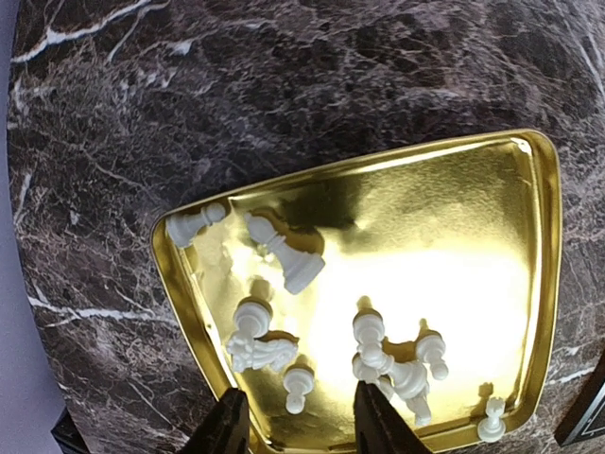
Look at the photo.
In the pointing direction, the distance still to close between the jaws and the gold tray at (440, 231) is 54 millimeters.
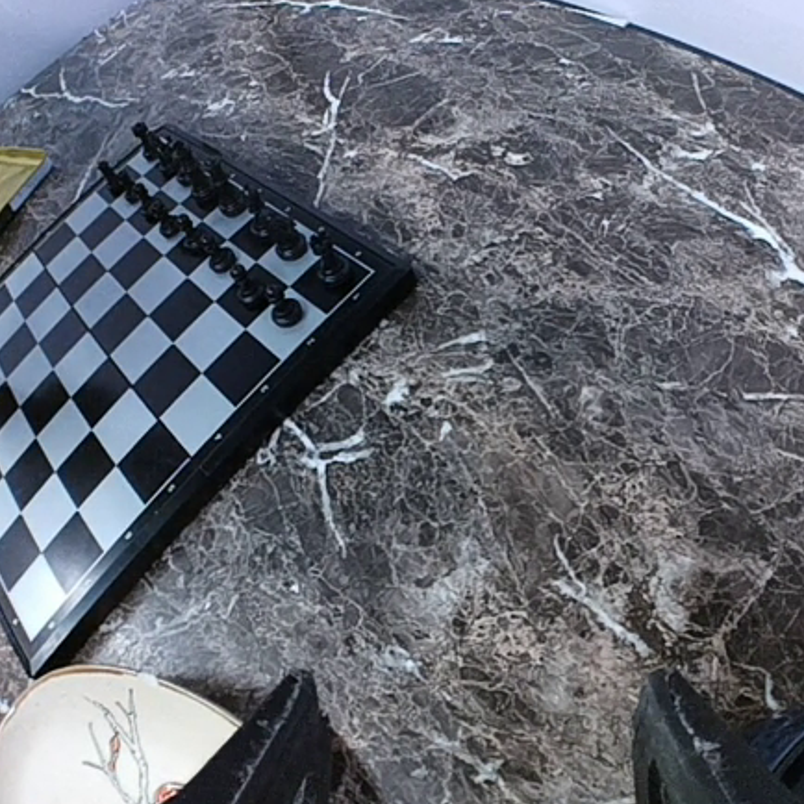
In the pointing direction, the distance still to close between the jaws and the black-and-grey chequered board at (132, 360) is 222 millimeters.
